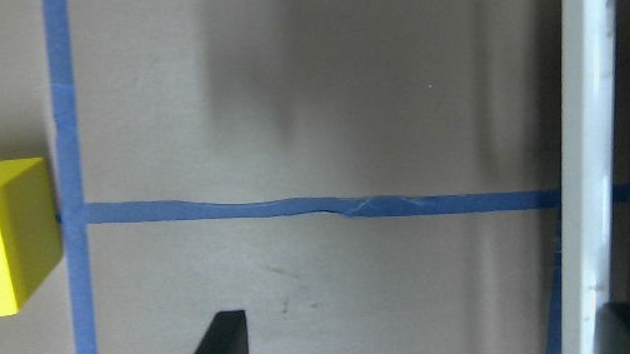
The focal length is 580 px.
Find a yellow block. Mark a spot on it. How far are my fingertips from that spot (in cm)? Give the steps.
Where the fingertips would meet: pixel (419, 320), depth ~ 16.0 cm
Yellow block: pixel (16, 248), depth ~ 22.7 cm
Forward = object depth - fingertip depth = 22.7 - 16.0 = 6.7 cm
Right of the fingertips ~ -15.3 cm
Down from the fingertips ~ -0.4 cm
Total distance = sqrt(forward**2 + right**2 + down**2) = sqrt(6.7**2 + (-15.3)**2 + (-0.4)**2) = 16.7 cm
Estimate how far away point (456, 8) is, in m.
0.279
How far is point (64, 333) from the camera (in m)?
0.278
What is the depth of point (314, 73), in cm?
27.4
